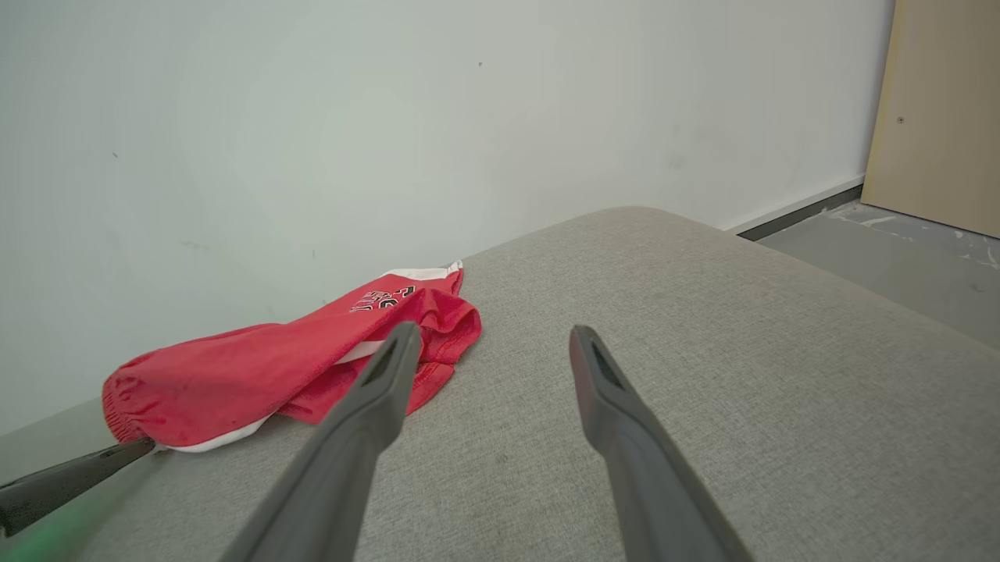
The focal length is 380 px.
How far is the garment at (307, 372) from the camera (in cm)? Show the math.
Actual size ≈ 26.7 cm
Edge pixels: (116, 437), (478, 315)
Size in the image = √((478 - 116)² + (437 - 315)²) = 382 px
Depth = focal length · actual size / size in the image = 380 · 26.7 / 382 = 26.6 cm
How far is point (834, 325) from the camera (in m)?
0.231
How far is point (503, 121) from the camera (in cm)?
62.1
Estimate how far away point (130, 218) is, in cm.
53.5
